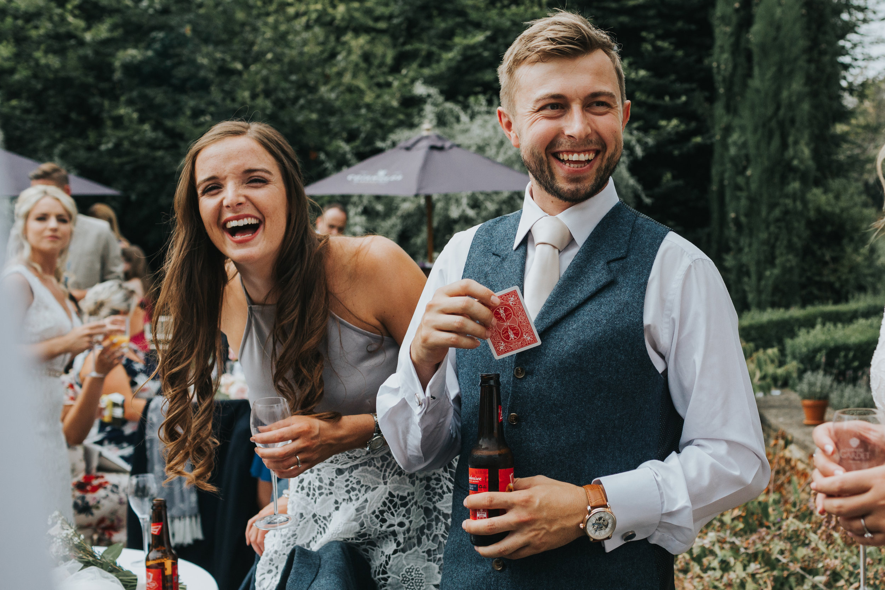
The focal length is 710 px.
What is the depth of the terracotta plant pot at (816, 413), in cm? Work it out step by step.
Edges: (800, 403), (828, 403)
Real size ≈ 18.2 cm
Size in the image = 828 − 800 = 28 px
Depth = focal length × real size ÷ size in the image = 710 × 18.2 ÷ 28 = 461.5 cm
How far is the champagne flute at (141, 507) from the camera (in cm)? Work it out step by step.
Edges: (146, 473), (146, 554)
Real size ≈ 25.4 cm
Size in the image = 554 − 473 = 81 px
Depth = focal length × real size ÷ size in the image = 710 × 25.4 ÷ 81 = 222.6 cm
